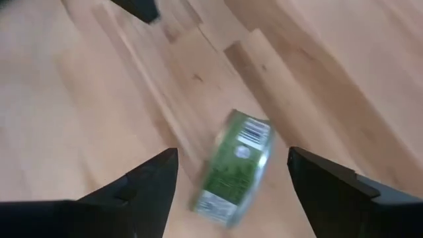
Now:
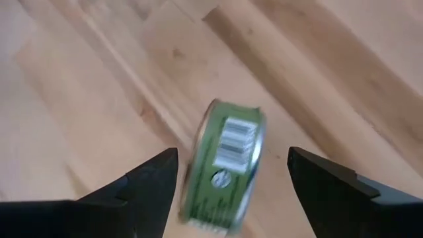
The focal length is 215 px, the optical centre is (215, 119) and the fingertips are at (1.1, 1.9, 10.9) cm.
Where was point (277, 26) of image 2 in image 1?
[289, 67]
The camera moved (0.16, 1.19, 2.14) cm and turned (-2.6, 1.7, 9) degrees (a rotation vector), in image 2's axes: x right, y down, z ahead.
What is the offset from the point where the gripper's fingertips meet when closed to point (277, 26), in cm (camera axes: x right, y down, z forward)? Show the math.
Match in image 1: (289, 67)
Lens distortion: small
With the camera's turn undone = (289, 67) rotated by (2.6, -1.7, -9) degrees = (273, 47)
Shift in y = 47 - 26 = 21 px
Pixels from centre = 47 - 119 = -72 px
Depth = (focal length * move down - pixels from centre * move ahead) / shift = (215 * 1.19 - (-72) * 2.14) / 21 = (255.85 - (-154.08)) / 21 = 409.93 / 21 = 19.5 cm
Right of the camera = (x - centre x) * depth / focal length = (277 - 215) * 19.5 / 215 = 5.6 cm
Down from the camera = (y - centre y) * depth / focal length = (26 - 119) * 19.5 / 215 = -8.4 cm
Offset = (right, down, depth) - fingertips = (5.6, -8.4, 19.5) - (1.1, 1.9, 10.9) = (4.5, -10.3, 8.6) cm
Between the fingers? no
